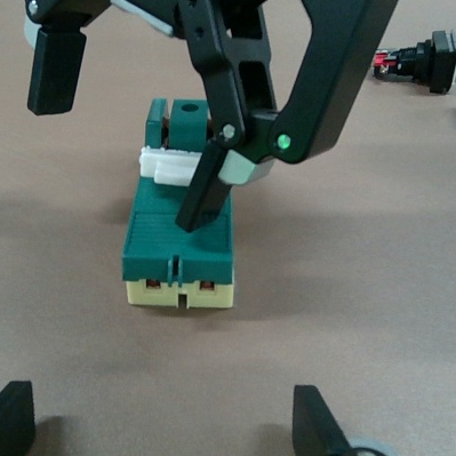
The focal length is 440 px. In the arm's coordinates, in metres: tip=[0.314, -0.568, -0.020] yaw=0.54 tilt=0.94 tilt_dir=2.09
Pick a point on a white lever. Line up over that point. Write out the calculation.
White lever: pixel (177, 165)
Where the gripper would land: (163, 410)
Error right in the picture ≈ 0.007 m
Error up in the picture ≈ 0.075 m
Picture right, in the arm's axes = (cos(yaw), sin(yaw)) = (cos(0.54), sin(0.54)) = (0.858, 0.514)
Picture up, in the arm's axes = (-sin(yaw), cos(yaw)) = (-0.514, 0.858)
Move = error right × picture right + error up × picture up = 0.007 × (0.858, 0.514) + 0.075 × (-0.514, 0.858) = (-0.033, 0.068) m
New position = tip + move = (0.314, -0.568) + (-0.033, 0.068) = (0.281, -0.500) m
Distance to move = √((-0.033)² + 0.068²) = 0.076 m
Lined up before the move (within 0.02 m)? 0.076 ≥ 0.02, so no
